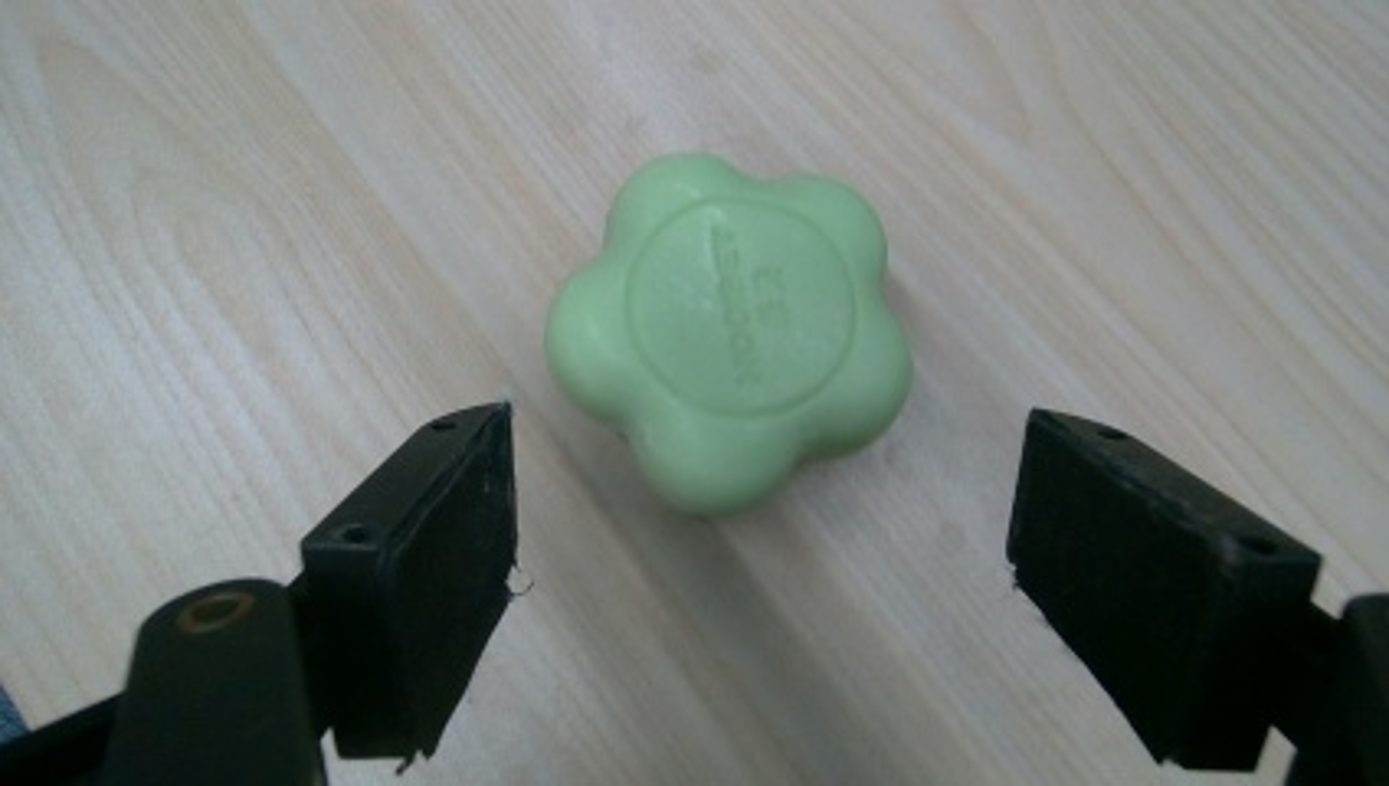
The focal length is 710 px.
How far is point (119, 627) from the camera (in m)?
0.134
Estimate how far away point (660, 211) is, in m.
0.125
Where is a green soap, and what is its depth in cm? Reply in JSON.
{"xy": [725, 342], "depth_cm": 11.9}
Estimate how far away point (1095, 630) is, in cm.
7.9
